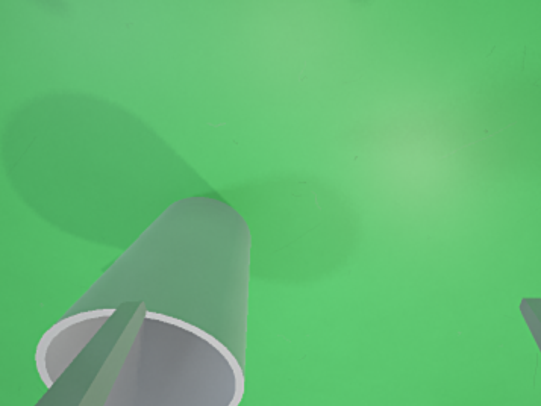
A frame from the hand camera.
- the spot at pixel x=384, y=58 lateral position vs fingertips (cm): right by 2.4
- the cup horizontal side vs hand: left
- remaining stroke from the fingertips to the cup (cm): 2.9
